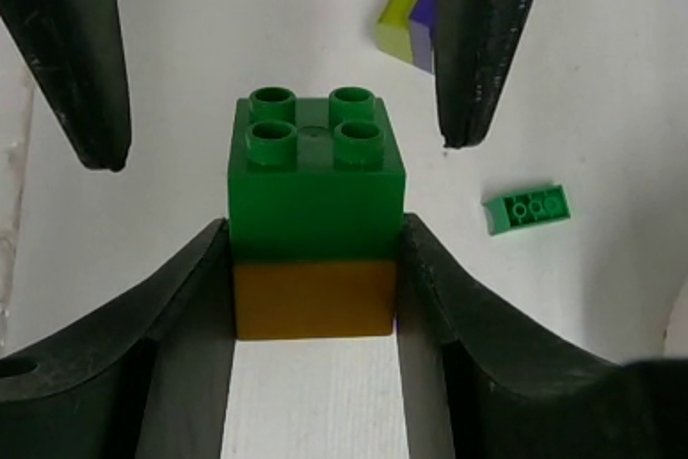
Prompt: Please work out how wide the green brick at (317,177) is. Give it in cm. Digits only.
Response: 3.1

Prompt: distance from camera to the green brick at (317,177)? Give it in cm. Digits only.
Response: 12.4

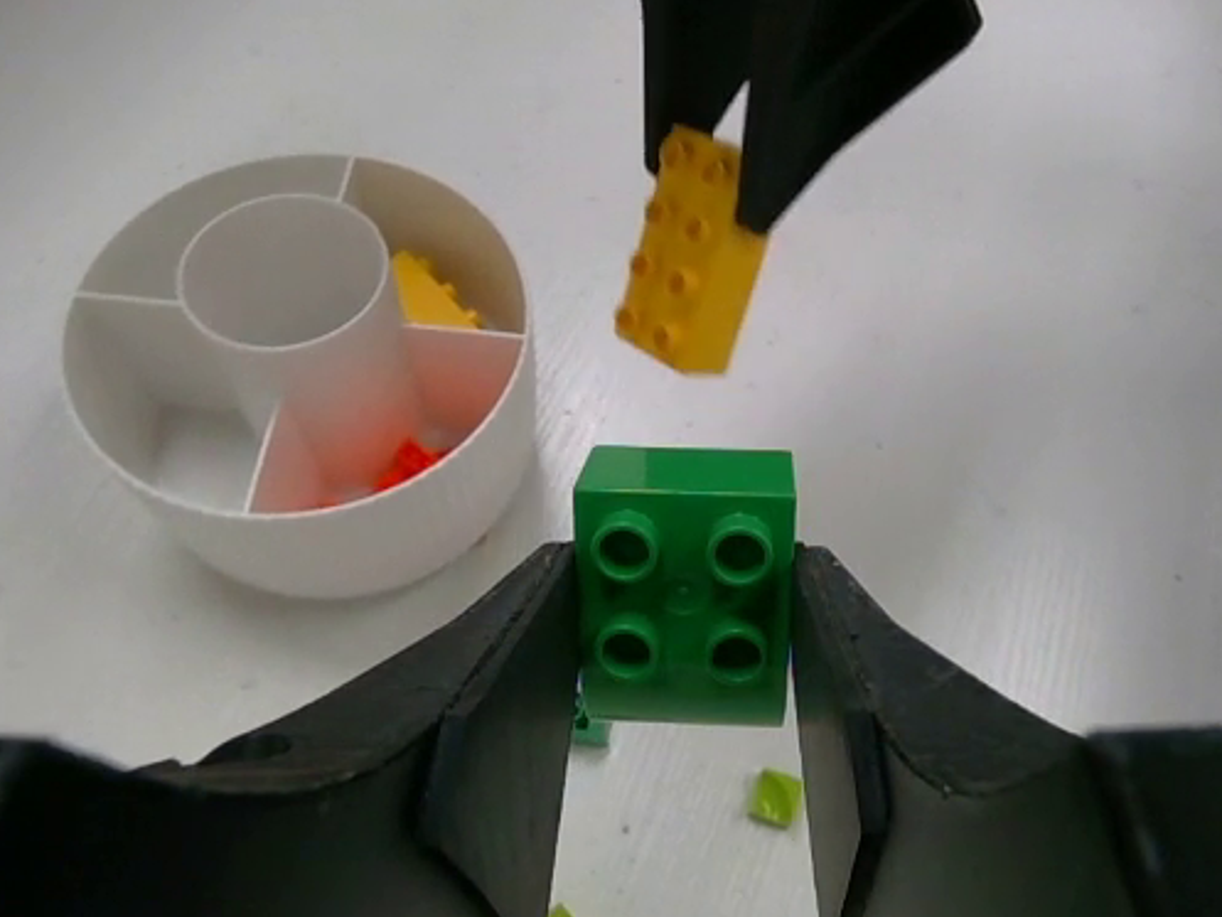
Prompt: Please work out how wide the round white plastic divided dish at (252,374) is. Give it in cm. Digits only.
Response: 14.6

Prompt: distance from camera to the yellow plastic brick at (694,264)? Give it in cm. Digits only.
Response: 26.7

